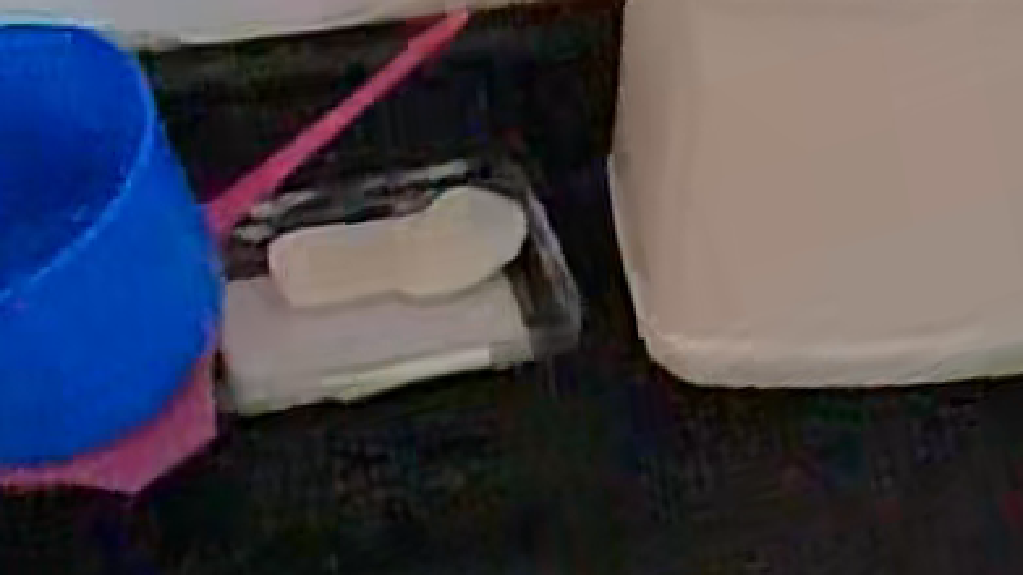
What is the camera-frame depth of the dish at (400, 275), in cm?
54.5
